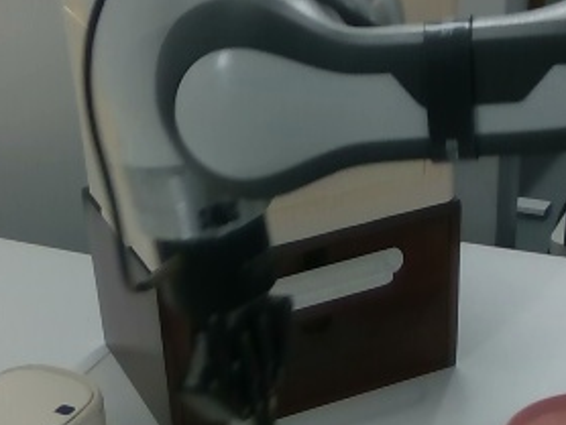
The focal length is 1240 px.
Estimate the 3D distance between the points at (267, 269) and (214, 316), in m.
0.04
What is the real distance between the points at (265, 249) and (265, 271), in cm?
1.4
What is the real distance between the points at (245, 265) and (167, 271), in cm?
5.1
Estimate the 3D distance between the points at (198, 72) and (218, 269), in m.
0.19
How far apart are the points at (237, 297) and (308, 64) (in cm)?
21.8
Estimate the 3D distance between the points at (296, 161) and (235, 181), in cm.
3.6
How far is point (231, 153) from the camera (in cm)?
61.7
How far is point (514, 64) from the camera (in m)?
0.57
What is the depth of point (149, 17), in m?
0.69
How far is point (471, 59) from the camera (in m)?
0.58
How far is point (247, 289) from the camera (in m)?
0.78
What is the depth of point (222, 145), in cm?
61.5
